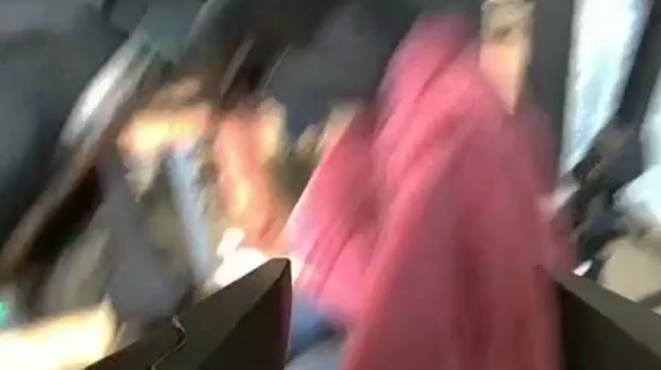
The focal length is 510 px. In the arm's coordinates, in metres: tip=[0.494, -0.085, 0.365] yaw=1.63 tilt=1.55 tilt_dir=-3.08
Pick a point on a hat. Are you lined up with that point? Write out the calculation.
Hat: pixel (445, 245)
Going straight down, the gripper lands at: (424, 288)
Gap right in the picture ~ 0.003 m
Gap up in the picture ~ -0.009 m (measured parallel to the ground, though from here the point appears above the landing spot)
Picture right, in the arm's axes = (cos(yaw), sin(yaw)) = (cos(1.63), sin(1.63)) = (-0.059, 0.998)
Picture up, in the arm's axes = (-sin(yaw), cos(yaw)) = (-0.998, -0.059)
Move = gap right * picture right + gap up * picture up = 0.003 * (-0.059, 0.998) + (-0.009) * (-0.998, -0.059) = (0.009, 0.004) m
Goal = tip + move = (0.494, -0.085) + (0.009, 0.004) = (0.503, -0.081) m
Length of the move = sqrt(0.009**2 + 0.004**2) = 0.010 m
Lined up (within 0.02 m)? 0.010 < 0.02, so yes
